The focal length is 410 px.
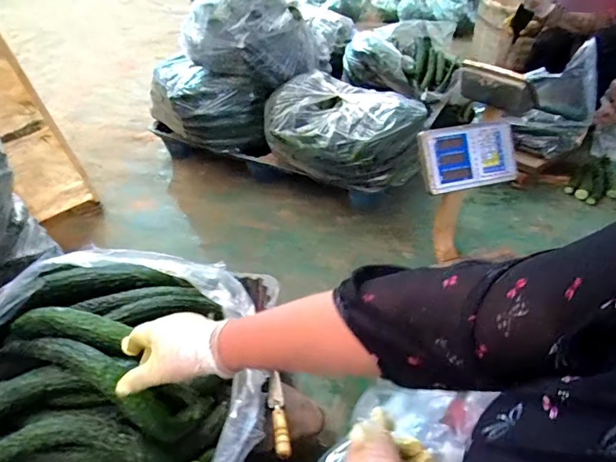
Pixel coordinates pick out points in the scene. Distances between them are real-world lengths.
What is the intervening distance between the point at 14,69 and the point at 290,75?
2.623 feet

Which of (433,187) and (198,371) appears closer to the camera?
(198,371)

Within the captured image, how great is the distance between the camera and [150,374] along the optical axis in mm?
442

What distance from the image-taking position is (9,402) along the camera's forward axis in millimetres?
508

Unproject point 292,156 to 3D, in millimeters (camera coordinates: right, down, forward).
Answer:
(-47, -229, 1283)

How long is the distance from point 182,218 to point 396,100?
78.2 cm

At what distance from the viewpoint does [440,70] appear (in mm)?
1912

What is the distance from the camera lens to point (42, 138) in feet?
4.053

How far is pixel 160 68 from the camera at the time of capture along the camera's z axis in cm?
146.8

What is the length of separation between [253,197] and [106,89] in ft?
4.848

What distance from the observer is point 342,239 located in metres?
1.217

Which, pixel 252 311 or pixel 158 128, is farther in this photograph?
pixel 158 128

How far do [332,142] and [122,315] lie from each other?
2.512 feet

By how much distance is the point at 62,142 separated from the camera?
127.4 cm

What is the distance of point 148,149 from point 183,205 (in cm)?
61.9

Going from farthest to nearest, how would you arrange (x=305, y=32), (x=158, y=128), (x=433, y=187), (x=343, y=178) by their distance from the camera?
1. (x=158, y=128)
2. (x=305, y=32)
3. (x=343, y=178)
4. (x=433, y=187)

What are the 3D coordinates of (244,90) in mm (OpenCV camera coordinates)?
(-209, -462, 1367)

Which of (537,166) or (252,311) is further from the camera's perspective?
(537,166)

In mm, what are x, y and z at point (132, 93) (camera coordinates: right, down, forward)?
(-971, -762, 2284)

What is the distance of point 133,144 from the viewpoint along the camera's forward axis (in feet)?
6.258

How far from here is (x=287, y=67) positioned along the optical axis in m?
1.409

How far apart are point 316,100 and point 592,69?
942mm

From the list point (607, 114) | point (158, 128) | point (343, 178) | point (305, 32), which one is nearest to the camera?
point (343, 178)
